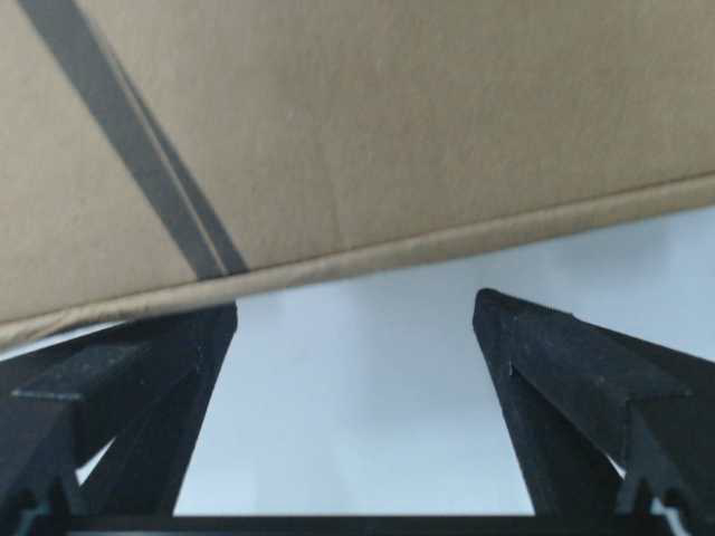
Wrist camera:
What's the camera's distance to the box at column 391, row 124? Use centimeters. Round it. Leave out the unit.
12

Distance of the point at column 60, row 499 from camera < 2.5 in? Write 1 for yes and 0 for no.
0

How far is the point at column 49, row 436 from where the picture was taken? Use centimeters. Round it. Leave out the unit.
8

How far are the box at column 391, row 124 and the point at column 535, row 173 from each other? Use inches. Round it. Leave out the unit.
1

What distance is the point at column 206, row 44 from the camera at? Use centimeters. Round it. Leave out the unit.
11

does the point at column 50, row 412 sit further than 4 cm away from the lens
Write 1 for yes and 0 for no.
1

